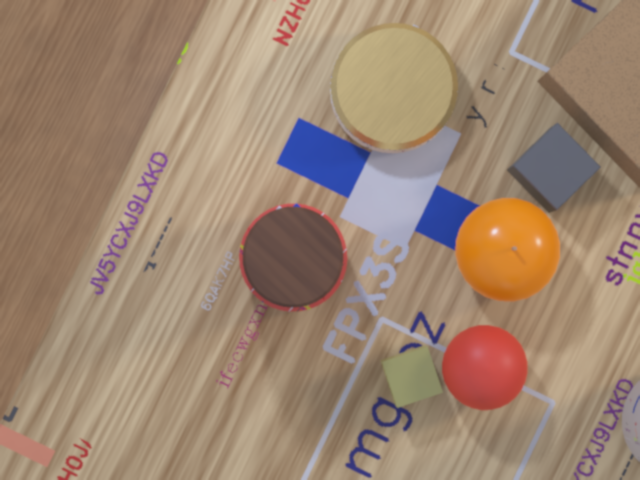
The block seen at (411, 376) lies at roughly 115 centimetres from the camera.
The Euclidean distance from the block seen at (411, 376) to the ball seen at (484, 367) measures 5 centimetres.
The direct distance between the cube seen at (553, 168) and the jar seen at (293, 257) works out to 19 centimetres.
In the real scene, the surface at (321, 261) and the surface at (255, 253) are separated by 4 centimetres, point to point.
